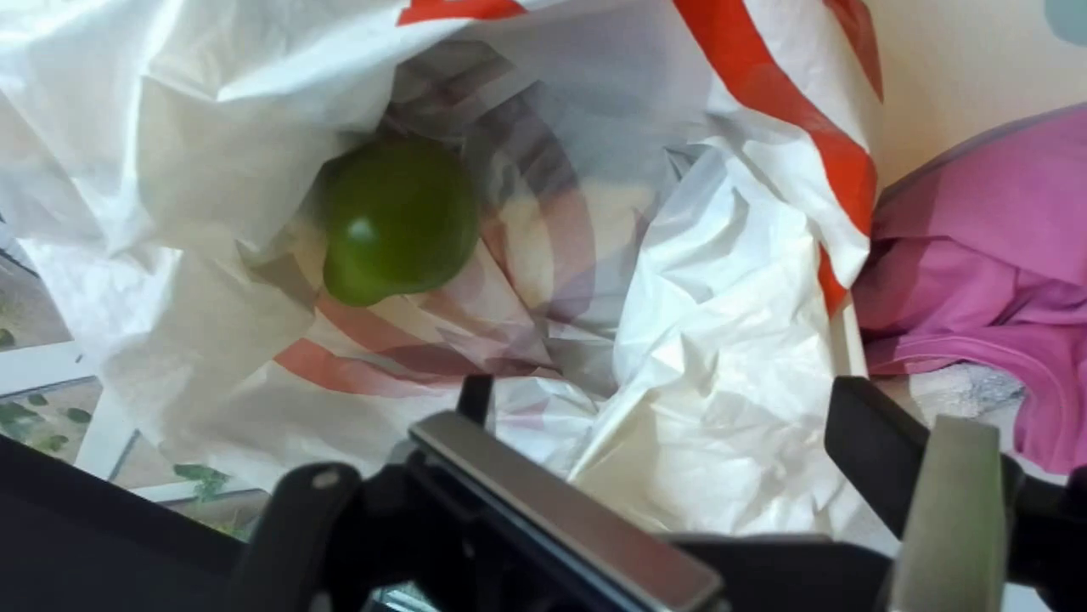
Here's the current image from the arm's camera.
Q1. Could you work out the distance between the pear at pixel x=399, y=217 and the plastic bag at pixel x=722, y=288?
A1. Approximately 13.9 cm

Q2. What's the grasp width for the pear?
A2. Approximately 6.8 cm

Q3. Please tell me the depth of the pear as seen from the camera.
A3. Approximately 24.9 cm

